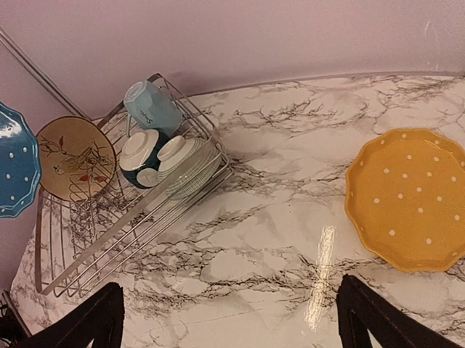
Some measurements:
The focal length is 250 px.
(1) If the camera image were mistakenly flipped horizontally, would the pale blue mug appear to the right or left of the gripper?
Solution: right
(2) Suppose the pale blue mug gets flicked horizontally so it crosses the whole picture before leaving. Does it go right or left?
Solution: right
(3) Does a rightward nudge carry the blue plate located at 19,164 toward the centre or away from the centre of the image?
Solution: toward the centre
